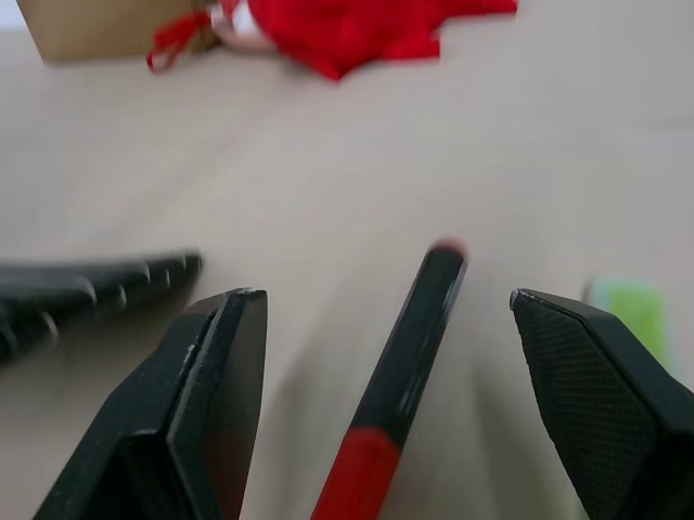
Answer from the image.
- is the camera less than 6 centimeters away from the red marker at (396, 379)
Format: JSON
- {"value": false}
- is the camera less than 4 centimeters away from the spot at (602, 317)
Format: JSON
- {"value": false}
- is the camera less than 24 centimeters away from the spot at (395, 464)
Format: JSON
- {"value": true}
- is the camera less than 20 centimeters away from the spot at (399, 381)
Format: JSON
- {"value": true}
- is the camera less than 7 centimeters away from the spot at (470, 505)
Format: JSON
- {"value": false}
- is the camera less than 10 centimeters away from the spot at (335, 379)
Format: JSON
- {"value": false}
